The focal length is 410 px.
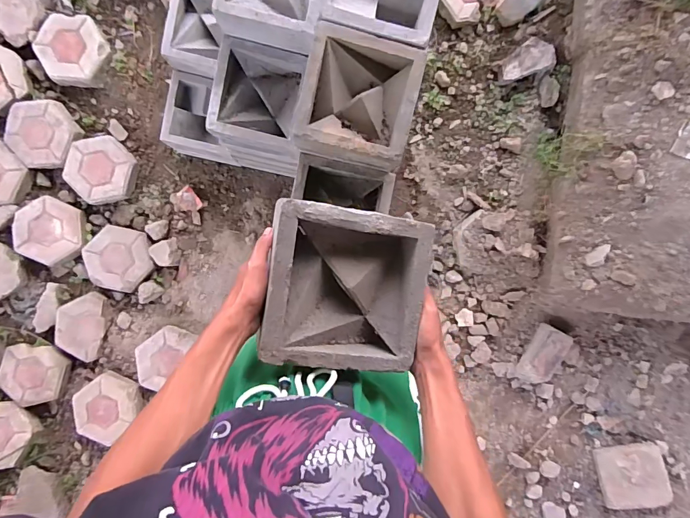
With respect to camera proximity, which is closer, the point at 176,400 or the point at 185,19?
the point at 176,400

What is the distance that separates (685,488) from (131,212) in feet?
6.66

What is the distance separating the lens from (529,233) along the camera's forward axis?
131.5cm

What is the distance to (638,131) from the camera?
3.499 feet

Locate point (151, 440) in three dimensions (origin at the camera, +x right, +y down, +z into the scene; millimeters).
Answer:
(-186, 174, 394)

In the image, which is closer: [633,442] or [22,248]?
[22,248]

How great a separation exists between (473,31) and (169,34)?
0.92m

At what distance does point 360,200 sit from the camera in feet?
2.81

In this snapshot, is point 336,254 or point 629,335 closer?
point 336,254

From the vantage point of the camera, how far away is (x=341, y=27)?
2.288 feet

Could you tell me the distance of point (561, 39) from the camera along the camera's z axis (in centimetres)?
123.3

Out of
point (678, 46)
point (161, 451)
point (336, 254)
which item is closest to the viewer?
point (161, 451)

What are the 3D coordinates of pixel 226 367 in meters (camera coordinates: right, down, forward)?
(-0.134, 0.123, 0.465)

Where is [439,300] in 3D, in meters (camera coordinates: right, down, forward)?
(0.327, 0.145, 1.428)

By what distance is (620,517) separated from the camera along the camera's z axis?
140.8 cm

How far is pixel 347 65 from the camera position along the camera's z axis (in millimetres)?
731

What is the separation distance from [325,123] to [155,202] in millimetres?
821

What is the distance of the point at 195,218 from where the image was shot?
1341mm

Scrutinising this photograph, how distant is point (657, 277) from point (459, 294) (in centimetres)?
55.3

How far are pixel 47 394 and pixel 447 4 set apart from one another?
1.73m

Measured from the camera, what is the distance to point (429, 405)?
509 mm

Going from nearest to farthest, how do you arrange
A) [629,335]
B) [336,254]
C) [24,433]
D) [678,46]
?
1. [336,254]
2. [678,46]
3. [24,433]
4. [629,335]

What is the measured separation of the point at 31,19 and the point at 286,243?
1.33 m
